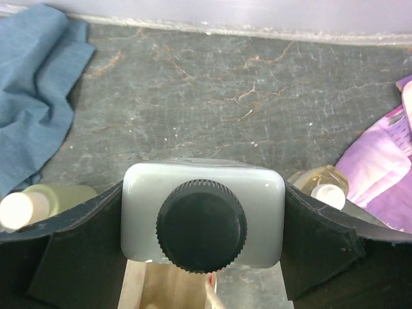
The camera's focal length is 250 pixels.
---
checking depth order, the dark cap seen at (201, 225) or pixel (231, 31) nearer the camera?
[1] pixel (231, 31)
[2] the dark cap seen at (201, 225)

[2]

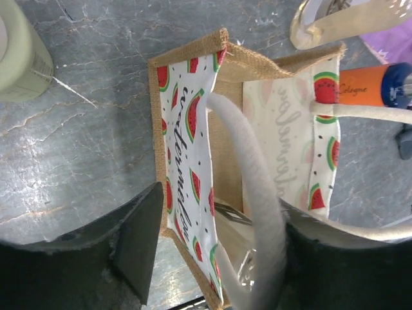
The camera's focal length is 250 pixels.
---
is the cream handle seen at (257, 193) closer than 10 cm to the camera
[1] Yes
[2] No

[1]

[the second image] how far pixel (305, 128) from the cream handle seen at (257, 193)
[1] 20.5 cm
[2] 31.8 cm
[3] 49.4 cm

[1]

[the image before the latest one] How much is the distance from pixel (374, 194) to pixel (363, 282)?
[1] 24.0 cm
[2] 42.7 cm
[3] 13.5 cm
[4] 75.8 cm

[2]

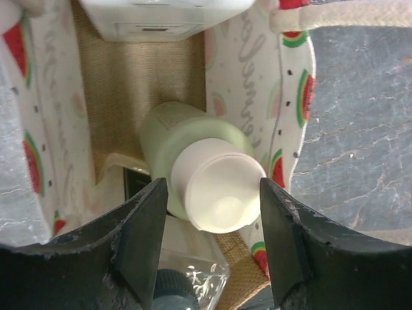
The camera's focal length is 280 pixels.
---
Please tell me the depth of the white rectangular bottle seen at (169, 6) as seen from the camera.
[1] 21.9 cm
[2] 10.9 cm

[2]

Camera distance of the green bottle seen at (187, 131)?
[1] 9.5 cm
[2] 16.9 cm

[2]

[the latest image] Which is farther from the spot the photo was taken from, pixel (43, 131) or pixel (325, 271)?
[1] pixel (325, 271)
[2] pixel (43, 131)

[2]

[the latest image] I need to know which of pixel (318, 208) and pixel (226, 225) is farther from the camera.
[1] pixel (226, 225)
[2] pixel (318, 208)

[2]

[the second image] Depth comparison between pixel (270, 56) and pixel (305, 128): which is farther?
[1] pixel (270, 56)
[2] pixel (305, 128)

[1]

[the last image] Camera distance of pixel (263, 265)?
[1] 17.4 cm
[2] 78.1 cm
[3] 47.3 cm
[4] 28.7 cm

[1]

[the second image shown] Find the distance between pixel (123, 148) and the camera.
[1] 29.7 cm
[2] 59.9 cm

[1]

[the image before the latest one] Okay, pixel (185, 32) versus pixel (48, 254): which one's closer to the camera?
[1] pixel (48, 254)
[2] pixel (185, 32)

[1]

